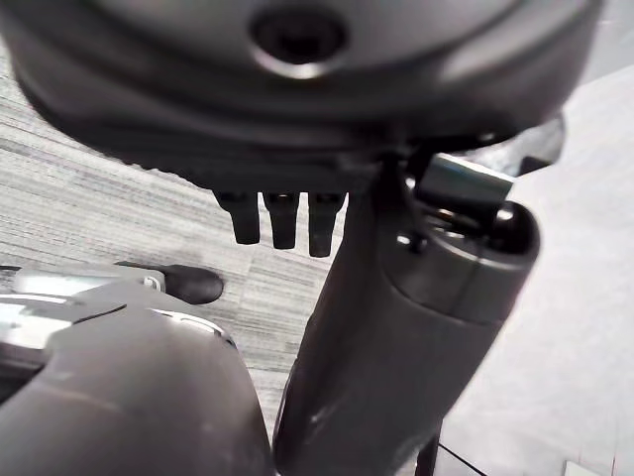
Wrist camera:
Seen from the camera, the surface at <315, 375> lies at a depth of 3.0 inches.
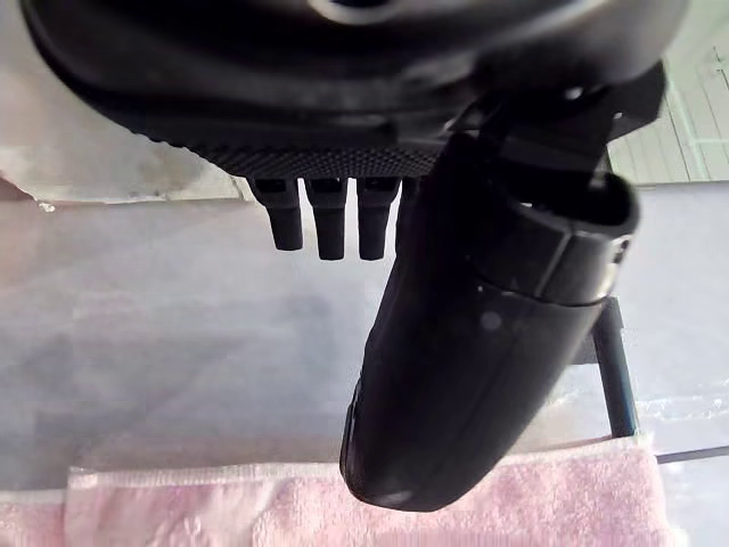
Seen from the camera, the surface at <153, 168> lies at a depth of 9.0 inches.
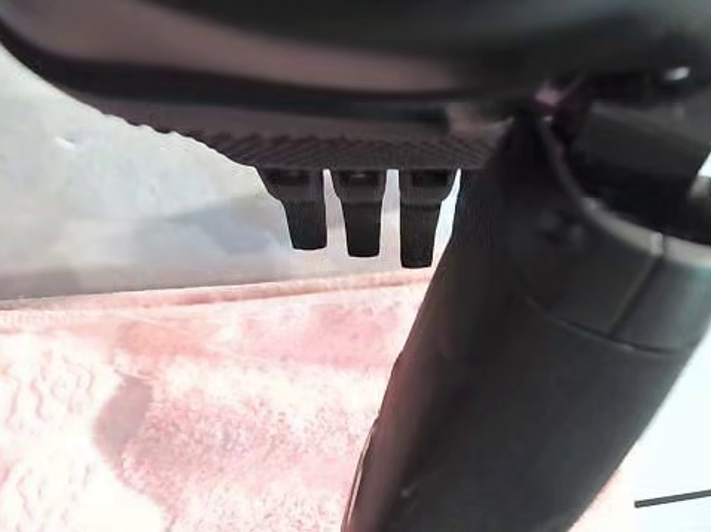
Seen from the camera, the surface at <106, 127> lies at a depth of 7.7 inches.
